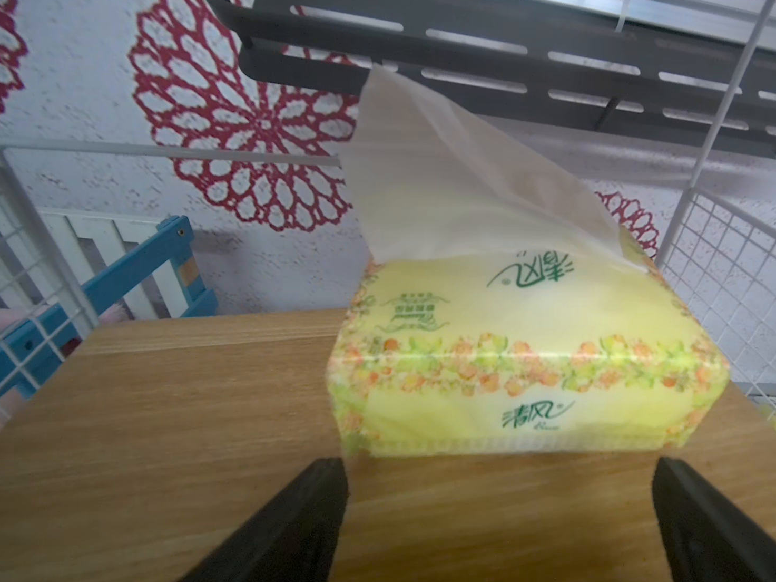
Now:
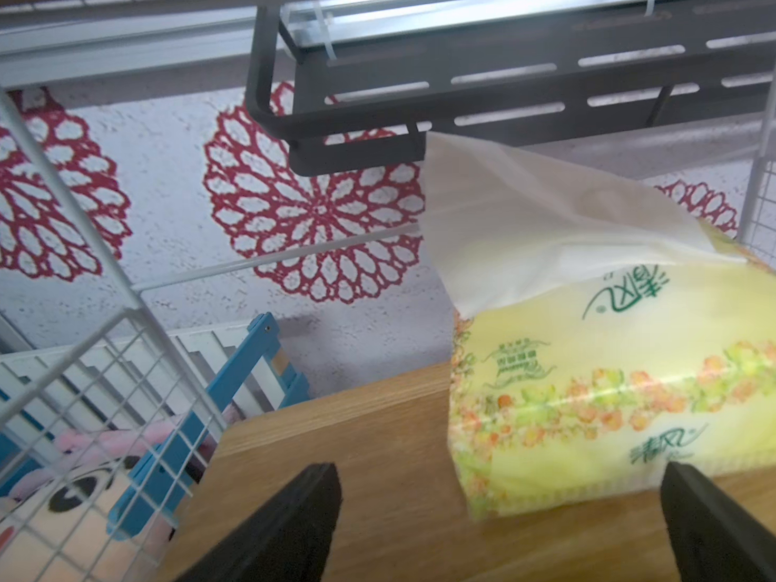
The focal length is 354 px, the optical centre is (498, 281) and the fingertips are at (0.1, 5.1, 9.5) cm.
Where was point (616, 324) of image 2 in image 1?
[515, 297]
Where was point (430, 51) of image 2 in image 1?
out of view
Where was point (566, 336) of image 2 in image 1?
[467, 298]
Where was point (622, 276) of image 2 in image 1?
[534, 257]
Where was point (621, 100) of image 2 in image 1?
[577, 101]
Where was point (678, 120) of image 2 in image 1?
[619, 132]
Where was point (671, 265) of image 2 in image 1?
[580, 257]
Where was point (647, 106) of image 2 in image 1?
[596, 112]
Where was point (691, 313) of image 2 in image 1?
[583, 302]
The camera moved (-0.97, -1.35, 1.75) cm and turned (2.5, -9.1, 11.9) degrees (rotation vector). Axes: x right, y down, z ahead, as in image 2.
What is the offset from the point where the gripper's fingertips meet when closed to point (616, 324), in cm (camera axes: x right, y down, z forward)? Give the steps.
In image 1: (515, 297)
Lens distortion: small
With the camera's turn undone = (515, 297) rotated by (-2.5, 9.1, -11.9) degrees = (577, 303)
Parallax in x = 577 - 616 = -39 px
Pixels from centre = 577 - 498 = 79 px
Depth = (focal length * move right - pixels from centre * move ahead) / parallax = (354 * (-0.97) - 79 * 1.75) / (-39) = (-343.38 - 138.25) / (-39) = -481.63 / (-39) = 12.3 cm
Right of the camera = (x - centre x) * depth / focal length = (616 - 498) * 12.3 / 354 = 4.1 cm
Down from the camera = (y - centre y) * depth / focal length = (324 - 281) * 12.3 / 354 = 1.5 cm
Offset = (right, down, depth) - fingertips = (4.1, 1.5, 12.3) - (0.1, 5.1, 9.5) = (4.0, -3.6, 2.8) cm
Between the fingers? no
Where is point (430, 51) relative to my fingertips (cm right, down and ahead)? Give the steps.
In image 1: out of view, so can't triangulate
Depth by eye: about 25.6 cm
Right of the camera: about -4.9 cm
Down from the camera: about -15.5 cm
Offset = (right, down, depth) - fingertips = (-4.9, -15.5, 25.6) - (0.1, 5.1, 9.5) = (-5.0, -20.6, 16.1) cm
Between the fingers? no
